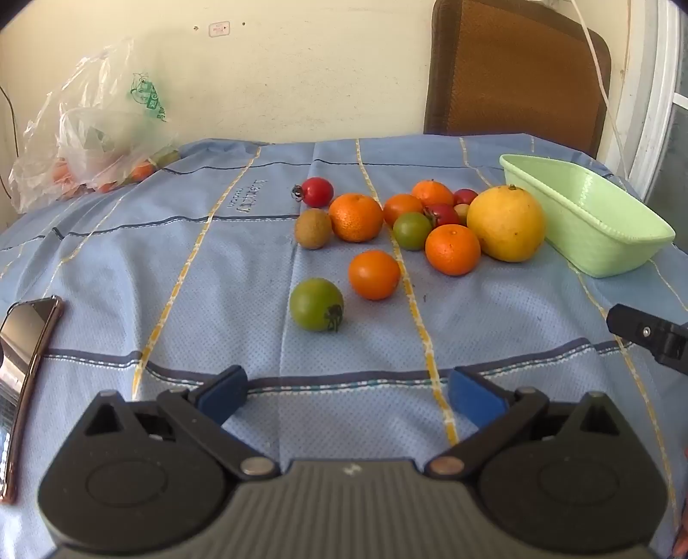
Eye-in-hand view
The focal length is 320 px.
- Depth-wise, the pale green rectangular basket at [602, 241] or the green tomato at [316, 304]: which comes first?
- the green tomato
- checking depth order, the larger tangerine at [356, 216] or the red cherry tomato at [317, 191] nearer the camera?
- the larger tangerine
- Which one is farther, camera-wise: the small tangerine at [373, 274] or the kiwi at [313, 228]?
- the kiwi
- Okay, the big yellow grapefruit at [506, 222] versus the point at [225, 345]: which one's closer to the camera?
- the point at [225, 345]
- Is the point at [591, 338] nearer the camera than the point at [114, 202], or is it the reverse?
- the point at [591, 338]
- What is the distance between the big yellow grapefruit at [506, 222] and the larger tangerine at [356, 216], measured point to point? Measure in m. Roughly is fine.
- 0.11 m
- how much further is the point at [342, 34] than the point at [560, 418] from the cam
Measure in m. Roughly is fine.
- 0.28 m
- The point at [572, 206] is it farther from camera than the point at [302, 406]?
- yes
